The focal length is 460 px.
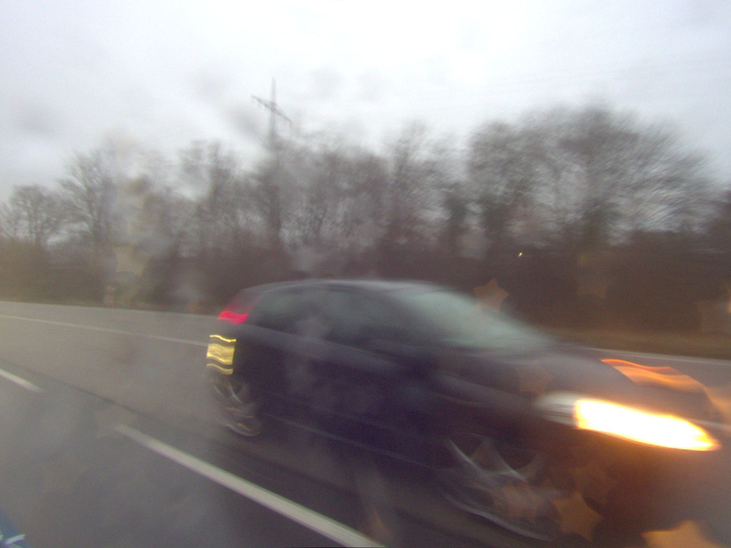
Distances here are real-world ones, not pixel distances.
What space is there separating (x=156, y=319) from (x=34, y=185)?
220 ft

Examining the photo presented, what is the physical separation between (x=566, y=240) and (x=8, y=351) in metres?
16.9

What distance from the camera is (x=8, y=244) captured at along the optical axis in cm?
4723

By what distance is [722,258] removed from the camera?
14424mm

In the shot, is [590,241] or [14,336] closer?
[14,336]

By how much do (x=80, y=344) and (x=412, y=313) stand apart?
348 inches

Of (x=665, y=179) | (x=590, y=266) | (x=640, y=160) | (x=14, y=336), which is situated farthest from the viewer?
(x=640, y=160)

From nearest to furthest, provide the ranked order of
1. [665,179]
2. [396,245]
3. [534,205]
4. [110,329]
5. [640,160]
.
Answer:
[110,329], [665,179], [534,205], [396,245], [640,160]

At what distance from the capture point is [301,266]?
74.5 feet

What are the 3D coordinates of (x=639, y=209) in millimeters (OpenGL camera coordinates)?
(10396, 2387, -17940)

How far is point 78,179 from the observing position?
201ft

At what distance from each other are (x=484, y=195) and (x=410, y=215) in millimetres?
8895

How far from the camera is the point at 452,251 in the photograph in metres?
20.3

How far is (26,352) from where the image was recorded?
900cm

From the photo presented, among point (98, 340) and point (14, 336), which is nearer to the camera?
point (98, 340)

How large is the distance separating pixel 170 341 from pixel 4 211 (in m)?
76.5

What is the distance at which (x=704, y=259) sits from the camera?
51.9 feet

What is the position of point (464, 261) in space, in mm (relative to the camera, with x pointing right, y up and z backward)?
(4374, 544, -20483)

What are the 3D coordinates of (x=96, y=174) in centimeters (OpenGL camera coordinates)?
(-3867, 1387, -6337)

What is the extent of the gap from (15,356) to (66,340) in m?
2.14

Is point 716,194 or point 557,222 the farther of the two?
point 557,222

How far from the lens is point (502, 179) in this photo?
28.4 meters

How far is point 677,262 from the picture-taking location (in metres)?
13.4
